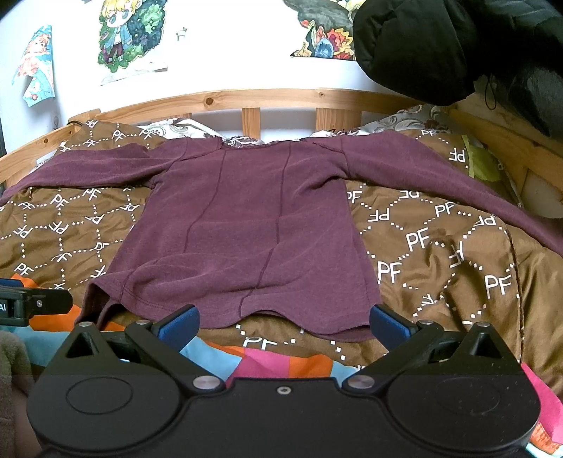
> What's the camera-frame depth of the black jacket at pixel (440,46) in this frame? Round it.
27 cm, roughly.
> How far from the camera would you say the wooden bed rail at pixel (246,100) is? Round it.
Somewhere near 59 cm.
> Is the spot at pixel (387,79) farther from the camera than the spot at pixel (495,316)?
Yes.
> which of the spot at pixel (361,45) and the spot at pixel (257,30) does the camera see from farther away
Probably the spot at pixel (257,30).
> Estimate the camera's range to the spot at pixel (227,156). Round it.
50 cm from the camera.
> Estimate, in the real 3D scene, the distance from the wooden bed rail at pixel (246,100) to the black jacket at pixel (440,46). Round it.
I get 47 cm.
